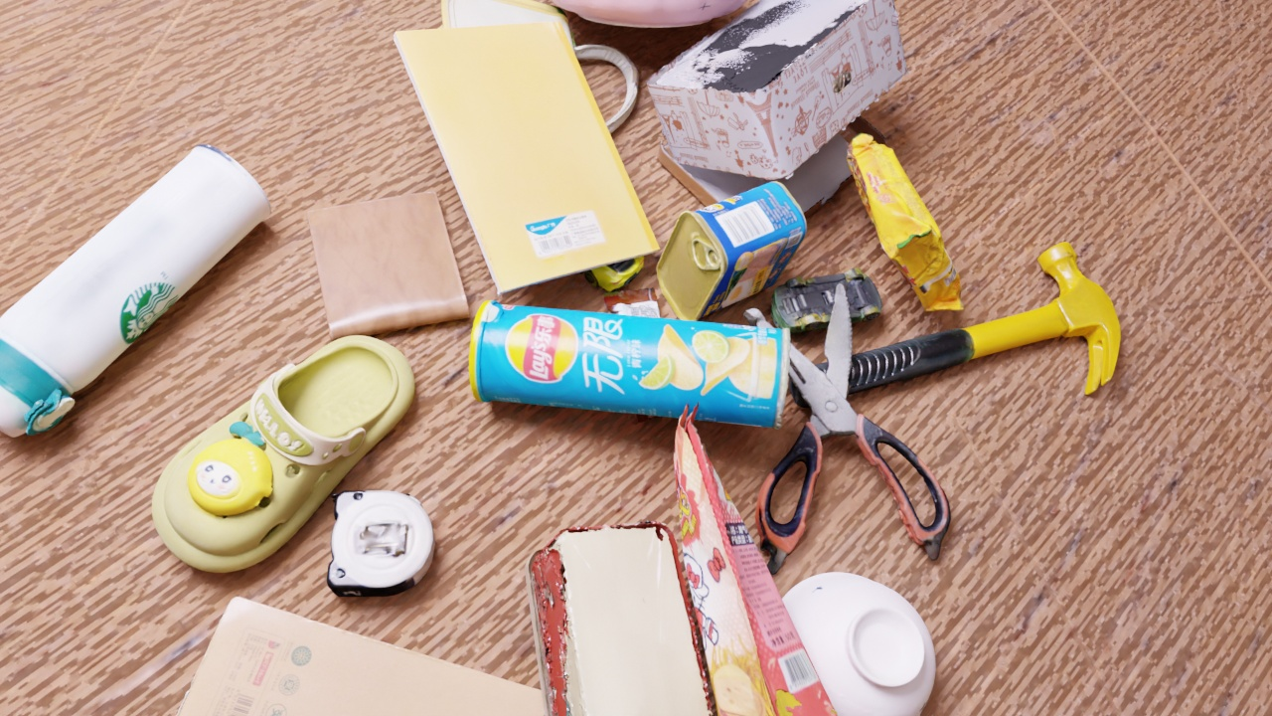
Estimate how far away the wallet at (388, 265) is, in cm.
68.1
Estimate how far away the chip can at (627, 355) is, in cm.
62.5
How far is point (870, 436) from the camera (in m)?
0.655
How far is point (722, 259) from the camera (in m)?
0.661
